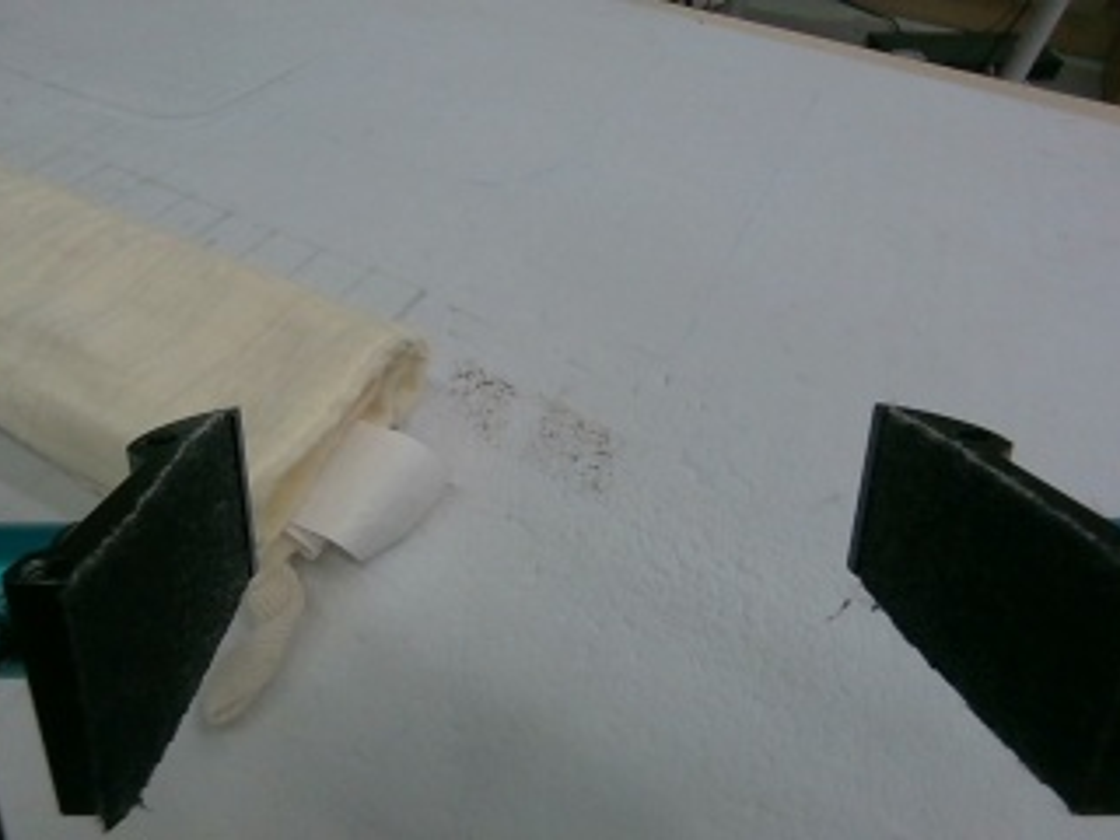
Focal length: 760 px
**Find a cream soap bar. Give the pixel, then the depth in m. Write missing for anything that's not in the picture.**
missing

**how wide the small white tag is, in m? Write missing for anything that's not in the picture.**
It measures about 0.031 m.

